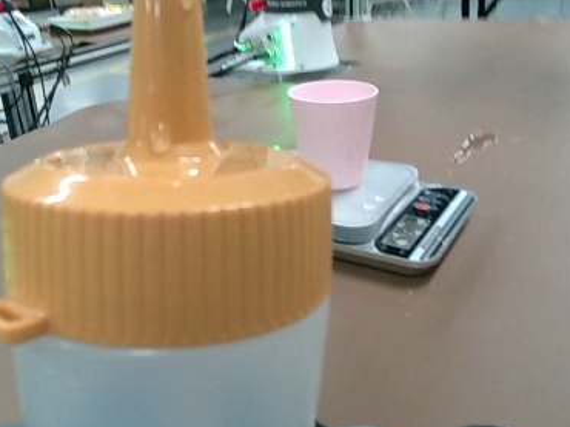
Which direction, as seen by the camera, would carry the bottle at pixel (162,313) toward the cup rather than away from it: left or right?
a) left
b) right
b
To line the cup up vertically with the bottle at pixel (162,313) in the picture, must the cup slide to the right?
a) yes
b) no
b
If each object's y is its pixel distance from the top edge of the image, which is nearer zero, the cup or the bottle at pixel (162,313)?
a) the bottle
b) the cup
b
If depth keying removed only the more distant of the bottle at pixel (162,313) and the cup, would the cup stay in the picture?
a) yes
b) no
b
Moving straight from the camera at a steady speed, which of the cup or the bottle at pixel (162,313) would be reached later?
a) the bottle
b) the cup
b
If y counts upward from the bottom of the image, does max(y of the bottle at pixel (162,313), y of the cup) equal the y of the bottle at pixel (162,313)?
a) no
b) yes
a
